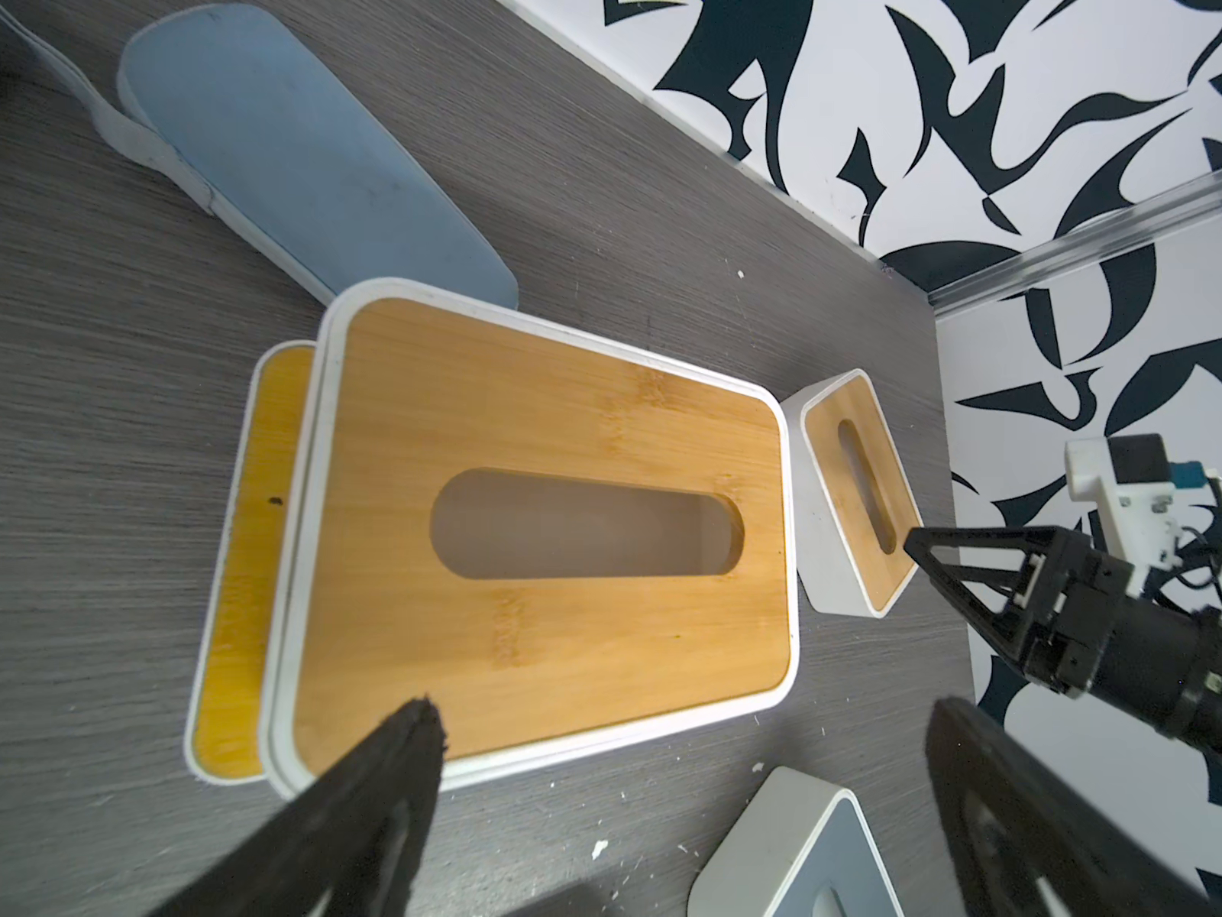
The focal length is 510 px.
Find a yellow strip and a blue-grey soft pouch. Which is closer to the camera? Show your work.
Yellow strip: at (246, 555), depth: about 15.8 cm
Blue-grey soft pouch: at (310, 150), depth: about 23.4 cm
Depths: 15.8 < 23.4
Answer: yellow strip
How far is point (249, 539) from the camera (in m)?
0.159
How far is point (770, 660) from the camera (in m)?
0.206
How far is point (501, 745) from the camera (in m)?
0.139
